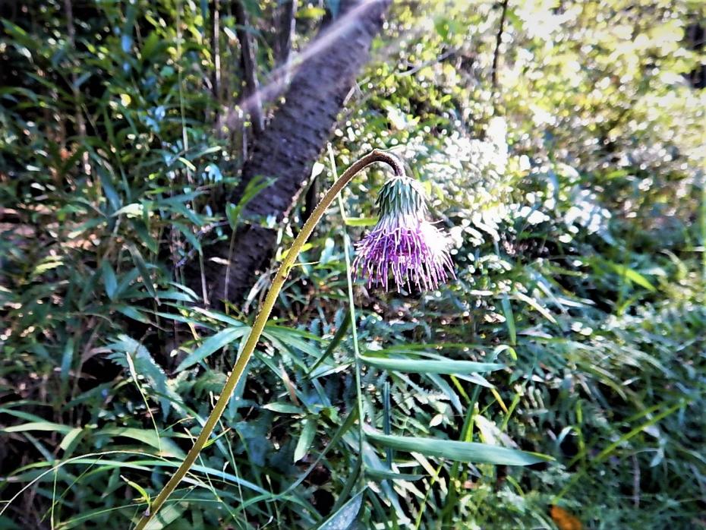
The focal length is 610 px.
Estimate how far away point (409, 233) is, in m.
0.24
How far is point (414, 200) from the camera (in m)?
0.24
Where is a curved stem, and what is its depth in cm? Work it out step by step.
Position in the image: (263, 319)
Edge pixels: (141, 528), (372, 152)
Size in pixels = √((372 − 141)² + (528 − 152)²) = 441 px
Real size ≈ 16.2 cm
Distance from the camera = focal length × real size ÷ size in pixels = 610 × 16.2 ÷ 441 = 22.4 cm
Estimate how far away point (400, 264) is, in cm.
24.7
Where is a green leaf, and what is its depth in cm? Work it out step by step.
Position in the image: (458, 449)
Edge pixels: (365, 434), (552, 459)
Size in pixels = √((552 − 365)² + (459 − 434)²) = 189 px
Real size ≈ 6.7 cm
Distance from the camera = focal length × real size ÷ size in pixels = 610 × 6.7 ÷ 189 = 21.6 cm
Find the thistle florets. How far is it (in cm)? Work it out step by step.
Position in the image: (403, 241)
Edge pixels: (397, 178), (409, 288)
Size in pixels = √((409 − 397)² + (288 − 178)²) = 111 px
Real size ≈ 4.4 cm
Distance from the camera = focal length × real size ÷ size in pixels = 610 × 4.4 ÷ 111 = 24.2 cm
